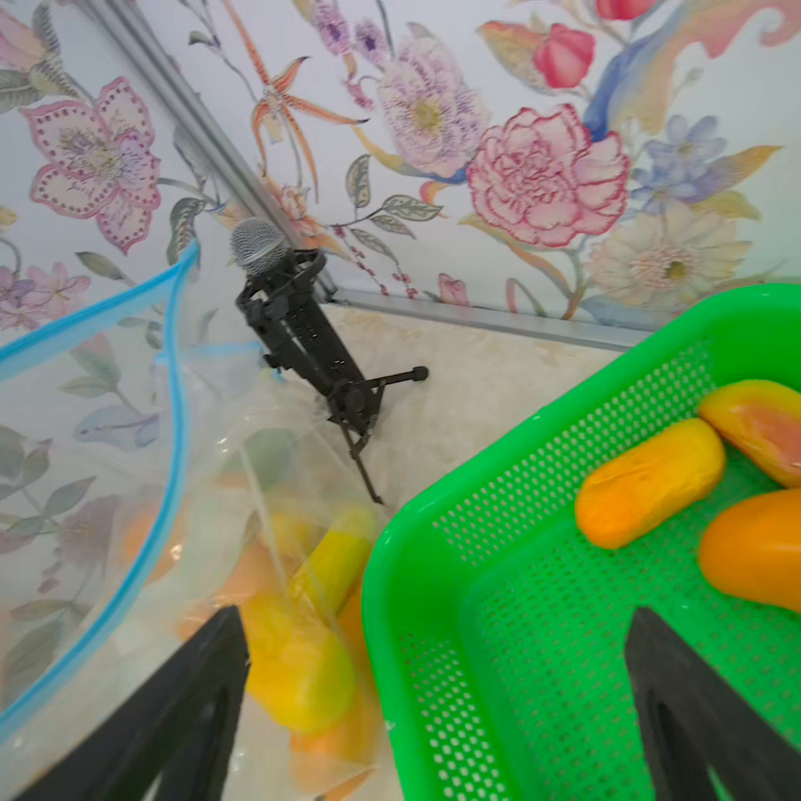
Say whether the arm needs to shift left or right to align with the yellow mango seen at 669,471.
My answer: right.
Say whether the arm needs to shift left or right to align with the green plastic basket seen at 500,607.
My answer: right.
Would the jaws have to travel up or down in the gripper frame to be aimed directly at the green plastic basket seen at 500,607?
It's down.
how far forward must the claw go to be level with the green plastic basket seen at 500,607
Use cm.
Approximately 18.3 cm.
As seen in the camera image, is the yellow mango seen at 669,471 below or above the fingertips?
In the camera image, the yellow mango seen at 669,471 is above the fingertips.
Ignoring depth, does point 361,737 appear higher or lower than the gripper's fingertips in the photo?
Point 361,737 is lower in the photo.
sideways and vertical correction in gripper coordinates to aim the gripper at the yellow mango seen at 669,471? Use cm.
Go 15.6 cm to the right and 10.2 cm down.
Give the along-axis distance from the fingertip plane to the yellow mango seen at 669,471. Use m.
0.193 m along the approach axis.
